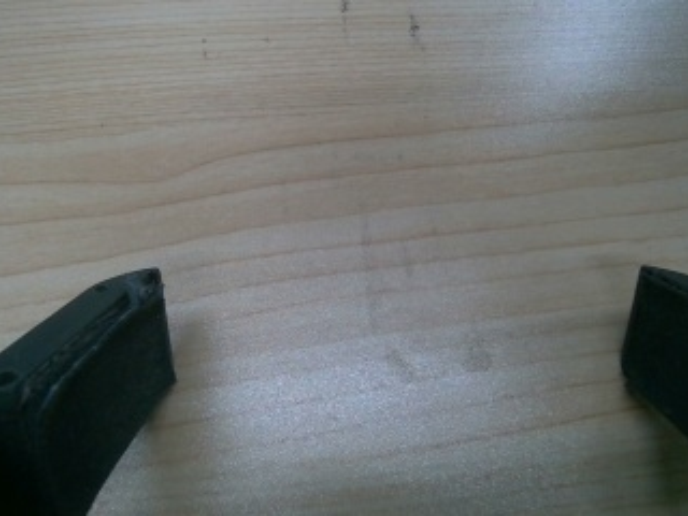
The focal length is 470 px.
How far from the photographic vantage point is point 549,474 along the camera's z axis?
96 mm

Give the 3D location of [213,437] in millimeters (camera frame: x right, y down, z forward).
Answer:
(-27, 37, 96)

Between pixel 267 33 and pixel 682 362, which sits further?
pixel 267 33

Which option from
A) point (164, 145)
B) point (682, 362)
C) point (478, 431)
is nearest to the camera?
point (682, 362)

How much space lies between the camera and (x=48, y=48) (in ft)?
0.467

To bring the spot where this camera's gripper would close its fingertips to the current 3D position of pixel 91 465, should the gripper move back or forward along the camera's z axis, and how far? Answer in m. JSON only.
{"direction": "back", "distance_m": 0.046}

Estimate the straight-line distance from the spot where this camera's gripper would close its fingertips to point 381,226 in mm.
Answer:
15

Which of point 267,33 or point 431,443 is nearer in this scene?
point 431,443

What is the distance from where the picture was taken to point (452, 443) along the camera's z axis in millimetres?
96

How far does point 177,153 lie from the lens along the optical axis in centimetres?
12.5

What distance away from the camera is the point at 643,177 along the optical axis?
12.2 cm

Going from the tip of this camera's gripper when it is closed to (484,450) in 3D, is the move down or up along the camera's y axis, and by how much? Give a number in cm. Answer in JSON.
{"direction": "down", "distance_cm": 3.4}

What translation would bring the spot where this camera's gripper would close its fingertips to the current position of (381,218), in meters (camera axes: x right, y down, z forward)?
(-0.001, -0.016, 0.005)

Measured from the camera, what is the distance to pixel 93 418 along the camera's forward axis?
0.218ft

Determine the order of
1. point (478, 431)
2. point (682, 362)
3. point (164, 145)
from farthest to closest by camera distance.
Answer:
point (164, 145) > point (478, 431) > point (682, 362)

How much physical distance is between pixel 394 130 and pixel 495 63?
0.136 ft

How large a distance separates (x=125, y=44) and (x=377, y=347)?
0.121 meters

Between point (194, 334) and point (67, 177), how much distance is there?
57 millimetres

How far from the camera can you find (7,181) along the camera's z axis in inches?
4.75

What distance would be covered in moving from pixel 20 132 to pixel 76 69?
0.085 feet

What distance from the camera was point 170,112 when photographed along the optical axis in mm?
131

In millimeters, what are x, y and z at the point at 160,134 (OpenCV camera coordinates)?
(-51, -34, 128)

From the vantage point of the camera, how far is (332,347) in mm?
103

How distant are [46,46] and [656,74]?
187 mm

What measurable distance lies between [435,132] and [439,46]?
0.112ft

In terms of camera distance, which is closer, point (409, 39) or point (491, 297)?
point (491, 297)

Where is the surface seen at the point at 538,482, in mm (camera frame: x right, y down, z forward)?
(40, 47, 96)
